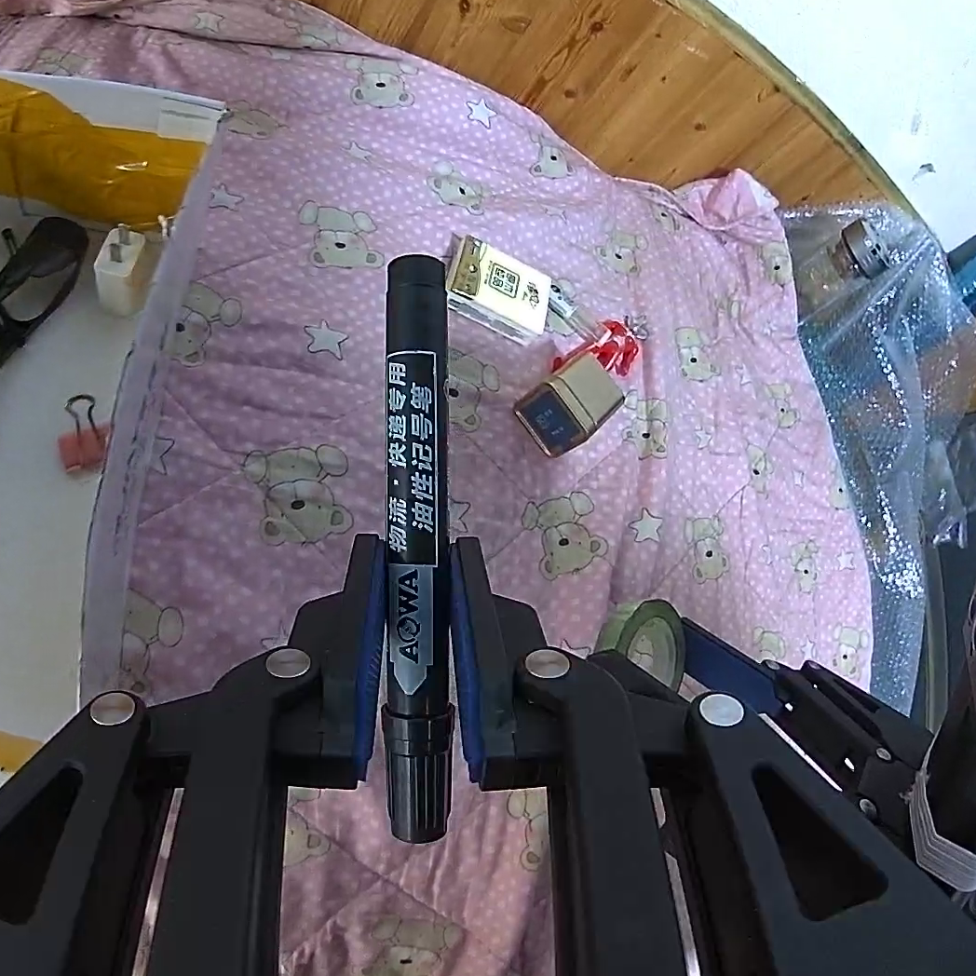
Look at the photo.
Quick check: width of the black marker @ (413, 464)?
13mm
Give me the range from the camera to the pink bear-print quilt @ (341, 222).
395mm
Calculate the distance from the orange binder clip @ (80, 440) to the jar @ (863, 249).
742mm
